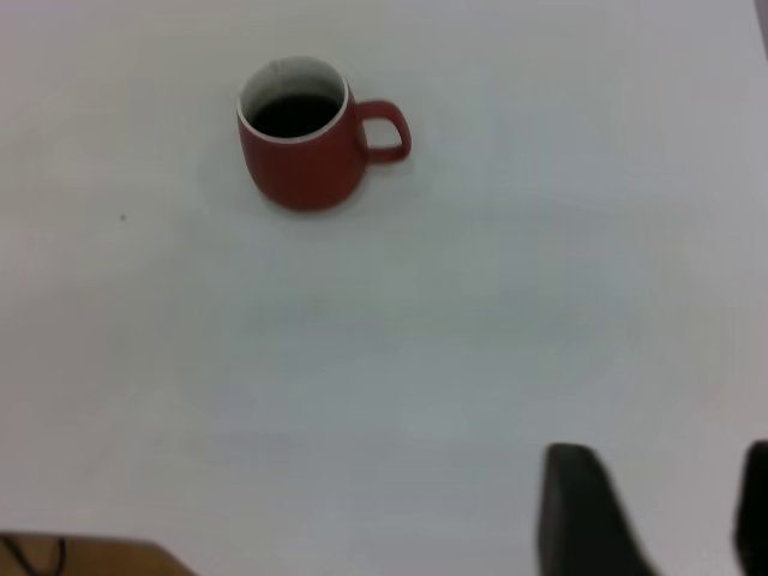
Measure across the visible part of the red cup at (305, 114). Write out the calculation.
Physical size ~ 11.2 cm
Opposite edges: (270, 62), (356, 188)
Size in pixels = sqrt((356 - 270)**2 + (188 - 62)**2) = 153 px
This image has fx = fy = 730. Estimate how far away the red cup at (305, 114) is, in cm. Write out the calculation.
Distance from the camera = focal length * physical size / size in pixels = 730 * 11.2 / 153 = 53.4 cm
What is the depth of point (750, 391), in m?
0.503
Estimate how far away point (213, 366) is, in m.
0.525
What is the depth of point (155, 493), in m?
0.486
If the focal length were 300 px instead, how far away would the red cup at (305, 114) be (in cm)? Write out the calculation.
Distance from the camera = focal length * physical size / size in pixels = 300 * 11.2 / 153 = 22.0 cm
